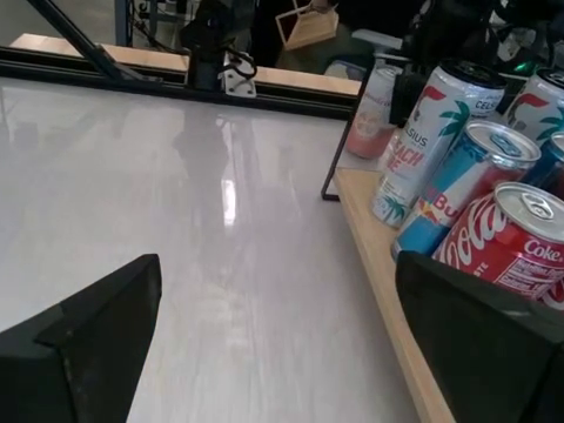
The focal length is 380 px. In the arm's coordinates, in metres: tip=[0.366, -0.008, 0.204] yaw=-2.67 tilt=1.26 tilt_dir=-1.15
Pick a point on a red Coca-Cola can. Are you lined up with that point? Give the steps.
Red Coca-Cola can: at (515, 241)
Where the gripper would land, going straight down: below the image
Offset right in the image ≈ 0.155 m
Offset up in the image ≈ 0.085 m
Image right, in the arm's axes = (cos(yaw), sin(yaw)) = (cos(-2.67), sin(-2.67)) = (-0.891, -0.454)
Image up, in the arm's axes = (-sin(yaw), cos(yaw)) = (0.454, -0.891)
Move = offset right × image right + offset up × image up = 0.155 × (-0.891, -0.454) + 0.085 × (0.454, -0.891) = (-0.100, -0.146) m
Goal = tip + move = (0.366, -0.008) + (-0.100, -0.146) = (0.266, -0.154) m
Length of the move = √((-0.100)² + (-0.146)²) = 0.177 m
Lined up (within 0.02 m)? 0.177 ≥ 0.02, so no
